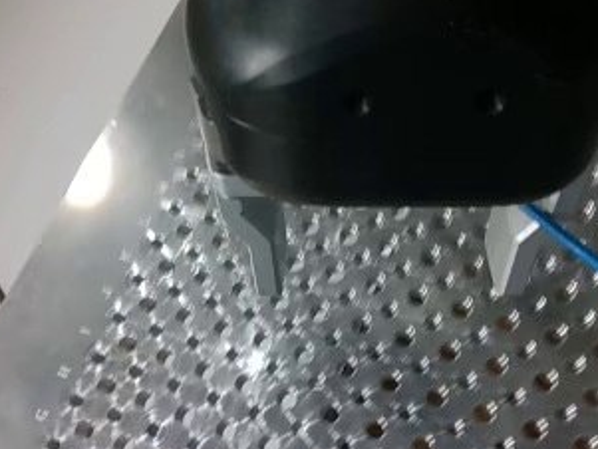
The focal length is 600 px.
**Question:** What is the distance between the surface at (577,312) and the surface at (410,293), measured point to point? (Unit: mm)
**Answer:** Roughly 72mm.

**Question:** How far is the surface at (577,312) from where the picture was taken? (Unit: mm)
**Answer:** Roughly 253mm.

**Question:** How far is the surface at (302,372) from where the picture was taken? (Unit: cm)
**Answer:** Roughly 26.6cm.

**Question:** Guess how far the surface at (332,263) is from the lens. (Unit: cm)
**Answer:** Roughly 28.6cm.

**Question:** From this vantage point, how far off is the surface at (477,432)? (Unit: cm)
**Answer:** Roughly 24.0cm.

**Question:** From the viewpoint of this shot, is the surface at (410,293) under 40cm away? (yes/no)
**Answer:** Yes.

